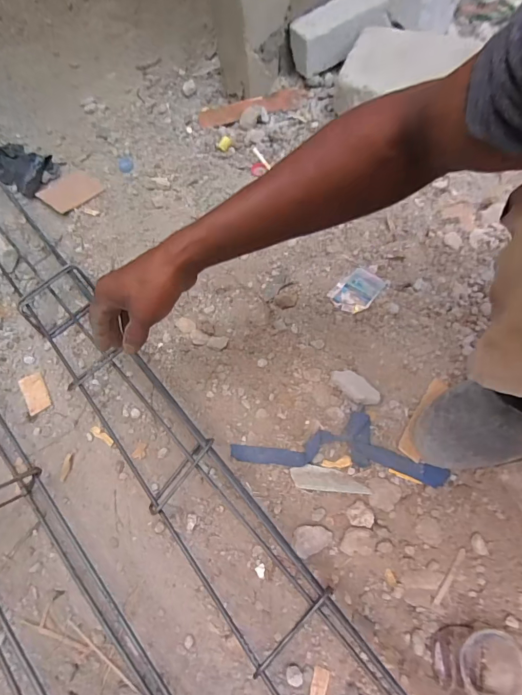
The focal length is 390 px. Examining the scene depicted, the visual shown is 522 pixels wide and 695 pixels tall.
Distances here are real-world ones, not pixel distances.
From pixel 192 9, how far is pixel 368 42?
0.62 meters

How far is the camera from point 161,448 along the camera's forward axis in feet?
1.76

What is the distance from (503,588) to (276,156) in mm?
811

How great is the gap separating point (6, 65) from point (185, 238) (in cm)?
108.8

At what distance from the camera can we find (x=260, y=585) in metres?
0.45

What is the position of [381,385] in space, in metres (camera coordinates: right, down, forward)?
(0.176, 0.061, 0.577)

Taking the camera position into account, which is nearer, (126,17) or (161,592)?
(161,592)

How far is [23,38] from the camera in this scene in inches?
43.35

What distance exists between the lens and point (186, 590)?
0.45 metres

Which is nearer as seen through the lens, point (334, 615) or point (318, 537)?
point (334, 615)

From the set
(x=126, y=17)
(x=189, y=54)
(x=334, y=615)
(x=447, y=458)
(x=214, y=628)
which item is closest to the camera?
(x=334, y=615)

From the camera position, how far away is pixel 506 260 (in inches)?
8.71

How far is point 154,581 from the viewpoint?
1.488 ft

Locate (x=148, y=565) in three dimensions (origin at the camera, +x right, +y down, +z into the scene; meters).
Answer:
(-0.143, 0.278, 0.463)

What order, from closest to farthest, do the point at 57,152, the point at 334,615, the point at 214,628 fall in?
the point at 334,615 < the point at 214,628 < the point at 57,152

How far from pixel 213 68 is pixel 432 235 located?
71.0 centimetres

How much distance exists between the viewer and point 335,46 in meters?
0.84

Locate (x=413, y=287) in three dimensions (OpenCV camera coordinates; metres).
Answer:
(0.244, -0.092, 0.651)

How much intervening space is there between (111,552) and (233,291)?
435mm

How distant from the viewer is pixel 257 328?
0.64 m

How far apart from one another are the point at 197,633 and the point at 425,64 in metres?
0.99

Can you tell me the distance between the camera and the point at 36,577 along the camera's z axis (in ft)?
1.51

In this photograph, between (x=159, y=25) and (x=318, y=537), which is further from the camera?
(x=159, y=25)
